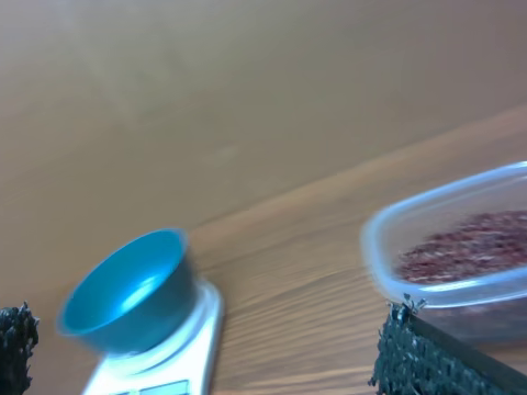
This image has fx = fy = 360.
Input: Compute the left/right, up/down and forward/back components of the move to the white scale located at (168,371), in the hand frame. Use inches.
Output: 1.7 inches to the left, then 9.4 inches down, then 7.1 inches forward.
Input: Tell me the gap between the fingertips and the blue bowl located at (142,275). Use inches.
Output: About 16.0 inches.
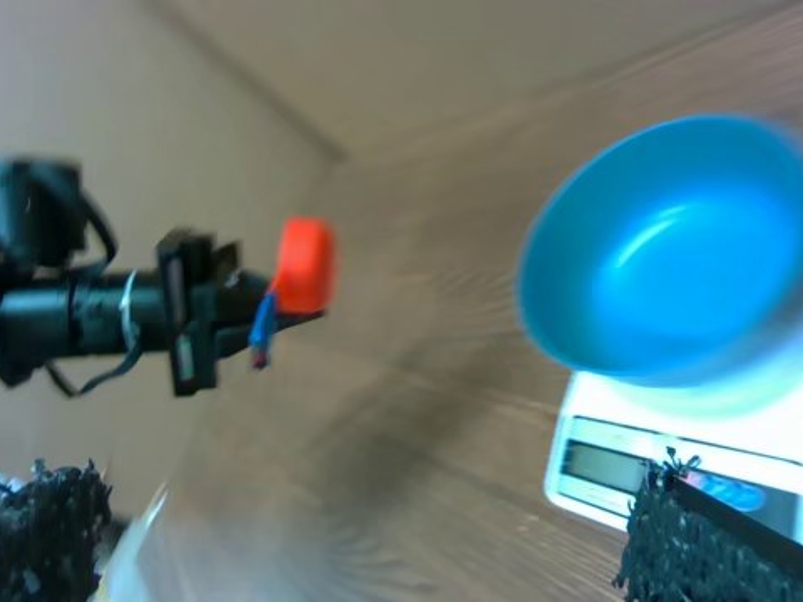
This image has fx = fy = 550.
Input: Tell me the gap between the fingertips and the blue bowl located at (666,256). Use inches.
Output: About 13.2 inches.
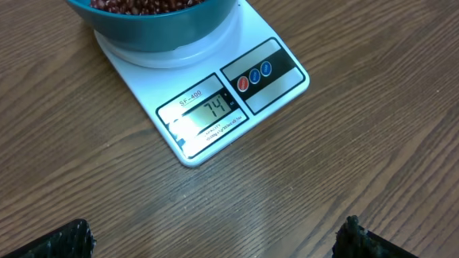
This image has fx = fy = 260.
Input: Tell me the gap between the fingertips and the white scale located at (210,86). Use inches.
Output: About 6.7 inches.
